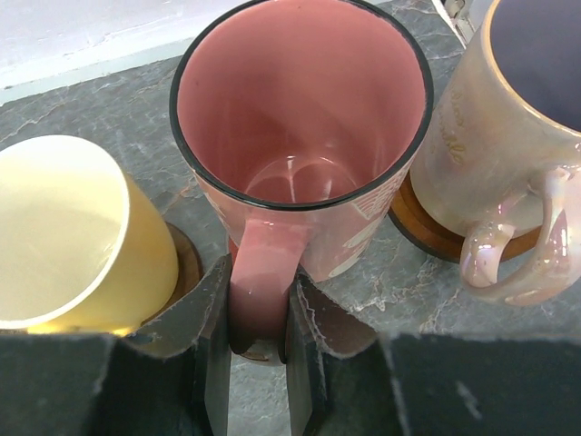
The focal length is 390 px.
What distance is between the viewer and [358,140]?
16.6 centimetres

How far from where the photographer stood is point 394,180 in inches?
4.47

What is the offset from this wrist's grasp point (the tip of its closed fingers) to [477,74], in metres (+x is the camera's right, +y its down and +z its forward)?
(0.083, -0.072, 0.005)

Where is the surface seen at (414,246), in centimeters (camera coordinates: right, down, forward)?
(7.8, 1.8, 25.3)

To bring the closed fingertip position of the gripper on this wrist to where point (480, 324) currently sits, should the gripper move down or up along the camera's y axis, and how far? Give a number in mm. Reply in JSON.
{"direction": "down", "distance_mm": 45}

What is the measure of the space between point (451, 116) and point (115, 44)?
0.905 feet

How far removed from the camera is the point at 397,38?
0.125 m

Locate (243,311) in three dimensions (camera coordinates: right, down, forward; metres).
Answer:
(-0.014, 0.027, 0.112)

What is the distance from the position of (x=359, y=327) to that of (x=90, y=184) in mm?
162

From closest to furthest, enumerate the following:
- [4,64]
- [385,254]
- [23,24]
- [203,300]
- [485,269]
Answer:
[203,300], [485,269], [385,254], [23,24], [4,64]

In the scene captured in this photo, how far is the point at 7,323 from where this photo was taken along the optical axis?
0.133 metres

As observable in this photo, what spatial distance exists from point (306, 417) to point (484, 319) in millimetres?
205

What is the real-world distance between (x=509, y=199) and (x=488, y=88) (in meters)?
0.055

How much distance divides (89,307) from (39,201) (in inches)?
2.82

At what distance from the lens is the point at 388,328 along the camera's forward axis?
0.236m

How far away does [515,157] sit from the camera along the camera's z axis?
0.516 ft

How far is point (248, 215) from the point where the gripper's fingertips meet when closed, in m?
0.035

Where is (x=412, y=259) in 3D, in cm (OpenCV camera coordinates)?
(7.6, 2.6, 25.0)

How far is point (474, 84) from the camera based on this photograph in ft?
0.513

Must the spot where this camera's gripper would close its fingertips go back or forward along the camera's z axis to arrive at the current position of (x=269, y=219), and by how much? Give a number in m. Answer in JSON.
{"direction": "back", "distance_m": 0.032}

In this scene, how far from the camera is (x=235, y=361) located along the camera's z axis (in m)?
0.231

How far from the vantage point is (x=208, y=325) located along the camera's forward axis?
0.080 meters

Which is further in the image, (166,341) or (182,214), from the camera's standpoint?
(182,214)

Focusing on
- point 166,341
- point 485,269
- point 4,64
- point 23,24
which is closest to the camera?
point 166,341

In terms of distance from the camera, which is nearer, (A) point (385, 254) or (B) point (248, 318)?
(B) point (248, 318)

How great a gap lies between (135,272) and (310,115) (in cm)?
10.0

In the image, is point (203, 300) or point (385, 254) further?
point (385, 254)
